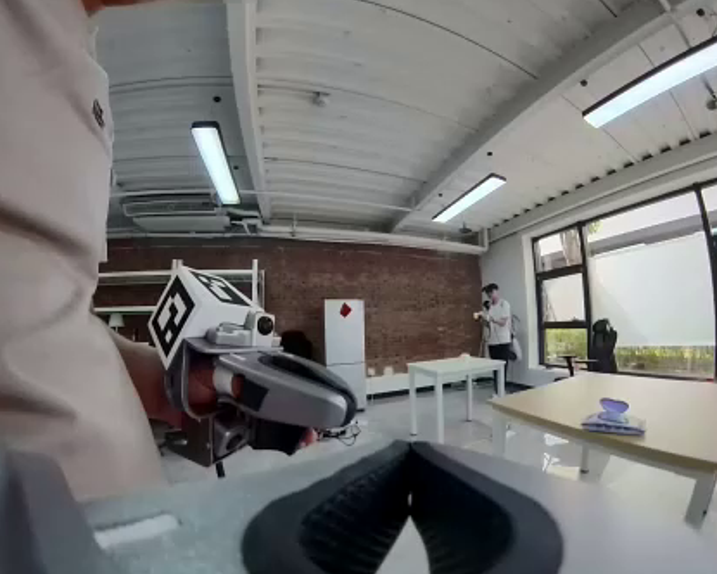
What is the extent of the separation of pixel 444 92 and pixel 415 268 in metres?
3.099

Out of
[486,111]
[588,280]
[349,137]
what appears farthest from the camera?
[588,280]

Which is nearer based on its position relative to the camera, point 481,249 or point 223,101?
point 223,101

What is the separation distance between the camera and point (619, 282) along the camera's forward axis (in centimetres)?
244.5

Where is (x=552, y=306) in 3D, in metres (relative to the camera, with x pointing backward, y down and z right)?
(-3.563, 0.284, 3.195)

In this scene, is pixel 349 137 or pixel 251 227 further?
pixel 251 227

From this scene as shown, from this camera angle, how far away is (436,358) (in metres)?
4.428

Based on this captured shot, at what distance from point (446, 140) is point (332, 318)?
8.165 ft

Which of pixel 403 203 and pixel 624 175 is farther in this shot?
pixel 403 203

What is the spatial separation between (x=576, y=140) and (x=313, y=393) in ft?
10.528

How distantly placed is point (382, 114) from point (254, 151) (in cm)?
119.0

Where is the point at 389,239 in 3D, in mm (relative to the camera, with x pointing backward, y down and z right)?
(-4173, -773, 488)

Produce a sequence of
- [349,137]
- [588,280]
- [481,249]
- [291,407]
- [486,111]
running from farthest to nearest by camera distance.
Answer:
[481,249], [588,280], [349,137], [486,111], [291,407]

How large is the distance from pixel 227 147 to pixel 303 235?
1.677 meters

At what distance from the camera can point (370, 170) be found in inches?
117.02

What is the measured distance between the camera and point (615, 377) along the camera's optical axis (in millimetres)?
1086

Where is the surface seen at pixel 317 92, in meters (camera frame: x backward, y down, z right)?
(-1.856, -1.529, -0.380)

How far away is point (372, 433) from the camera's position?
2.664 meters

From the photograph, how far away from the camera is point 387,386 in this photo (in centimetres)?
404.7

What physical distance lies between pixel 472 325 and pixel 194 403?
5139 mm

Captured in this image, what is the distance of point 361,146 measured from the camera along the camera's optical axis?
2534 millimetres

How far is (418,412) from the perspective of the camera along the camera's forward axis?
3182 mm

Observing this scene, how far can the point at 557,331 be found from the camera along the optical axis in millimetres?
3443
